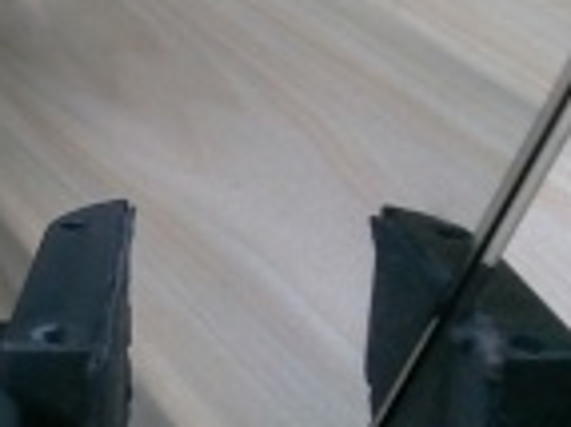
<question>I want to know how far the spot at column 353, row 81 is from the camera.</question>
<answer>The depth of the spot at column 353, row 81 is 9.2 inches.</answer>
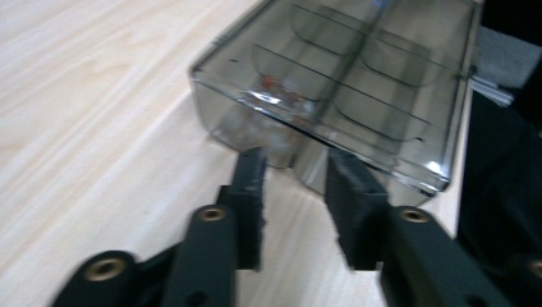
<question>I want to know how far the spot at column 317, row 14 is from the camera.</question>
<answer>The depth of the spot at column 317, row 14 is 10.0 inches.</answer>
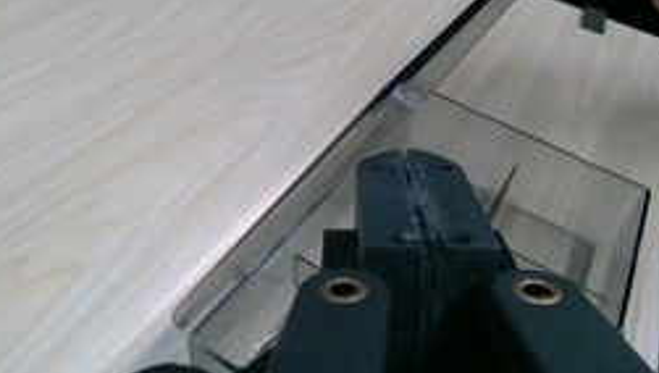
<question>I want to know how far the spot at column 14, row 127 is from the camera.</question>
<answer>The depth of the spot at column 14, row 127 is 11.8 inches.</answer>
